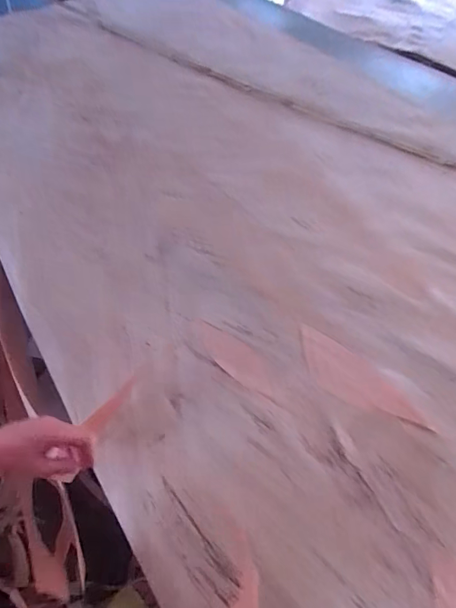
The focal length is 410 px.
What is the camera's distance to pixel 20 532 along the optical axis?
3.870ft

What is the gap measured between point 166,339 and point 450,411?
45.0 cm

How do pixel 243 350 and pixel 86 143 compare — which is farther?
pixel 86 143

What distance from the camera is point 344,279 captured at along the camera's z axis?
2.390 feet

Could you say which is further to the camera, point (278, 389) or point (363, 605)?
point (278, 389)

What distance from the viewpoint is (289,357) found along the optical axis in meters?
0.653

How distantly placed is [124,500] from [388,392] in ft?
1.367

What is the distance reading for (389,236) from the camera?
30.74 inches

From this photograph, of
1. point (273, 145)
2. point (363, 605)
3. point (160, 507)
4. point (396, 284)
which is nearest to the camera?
point (363, 605)

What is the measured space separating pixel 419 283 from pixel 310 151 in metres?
0.502

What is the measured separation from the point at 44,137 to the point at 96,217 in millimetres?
374

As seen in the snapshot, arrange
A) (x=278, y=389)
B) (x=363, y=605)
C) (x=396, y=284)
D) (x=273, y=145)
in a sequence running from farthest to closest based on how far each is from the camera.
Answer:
(x=273, y=145) > (x=396, y=284) > (x=278, y=389) > (x=363, y=605)

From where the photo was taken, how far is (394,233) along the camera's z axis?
78.3 centimetres

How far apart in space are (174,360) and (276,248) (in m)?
0.299

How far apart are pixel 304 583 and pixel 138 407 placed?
12.76 inches

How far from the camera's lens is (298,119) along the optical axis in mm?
1019

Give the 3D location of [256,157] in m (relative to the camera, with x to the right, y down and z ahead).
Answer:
(0.070, -0.367, 1.026)

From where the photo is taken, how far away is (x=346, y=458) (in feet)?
1.856

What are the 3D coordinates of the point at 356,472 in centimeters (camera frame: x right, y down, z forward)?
(17.4, 22.8, 55.4)

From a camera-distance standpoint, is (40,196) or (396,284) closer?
(396,284)

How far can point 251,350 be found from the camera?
0.664m

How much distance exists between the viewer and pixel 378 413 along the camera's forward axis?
1.977 ft

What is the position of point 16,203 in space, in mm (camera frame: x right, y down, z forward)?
(-521, -247, 1008)
